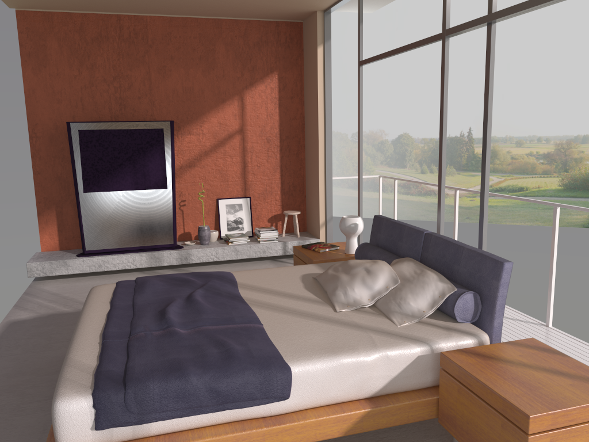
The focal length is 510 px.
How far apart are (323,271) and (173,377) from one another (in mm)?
1981

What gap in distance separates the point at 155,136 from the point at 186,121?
602 millimetres

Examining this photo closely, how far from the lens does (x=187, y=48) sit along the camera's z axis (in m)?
6.50

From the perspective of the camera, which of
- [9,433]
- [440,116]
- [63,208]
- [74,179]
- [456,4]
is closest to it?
[9,433]

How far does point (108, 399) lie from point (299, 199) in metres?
5.22

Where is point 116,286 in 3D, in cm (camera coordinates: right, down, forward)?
(-131, 48, 375)

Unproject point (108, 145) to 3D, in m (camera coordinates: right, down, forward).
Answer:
(-2.20, -0.90, 6.04)

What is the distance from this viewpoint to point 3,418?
3.09m

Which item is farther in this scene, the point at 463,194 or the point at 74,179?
the point at 463,194

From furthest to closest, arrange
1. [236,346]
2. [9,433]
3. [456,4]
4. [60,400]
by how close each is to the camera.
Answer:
[456,4]
[9,433]
[236,346]
[60,400]

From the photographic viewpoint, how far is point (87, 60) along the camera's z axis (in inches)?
244

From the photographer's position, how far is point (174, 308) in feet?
10.3

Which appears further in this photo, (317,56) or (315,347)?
(317,56)

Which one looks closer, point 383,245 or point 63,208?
point 383,245

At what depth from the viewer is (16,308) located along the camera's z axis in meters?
5.11

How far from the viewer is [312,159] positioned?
22.5 feet

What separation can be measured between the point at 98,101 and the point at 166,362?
15.7 ft

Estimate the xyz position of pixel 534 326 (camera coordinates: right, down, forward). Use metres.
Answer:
(1.95, 0.86, 4.15)

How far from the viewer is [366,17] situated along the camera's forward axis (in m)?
22.6

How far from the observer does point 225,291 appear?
3.55 metres

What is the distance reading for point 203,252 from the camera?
21.0 ft

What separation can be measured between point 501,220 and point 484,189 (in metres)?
19.6

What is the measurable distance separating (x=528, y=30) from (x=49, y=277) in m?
20.4
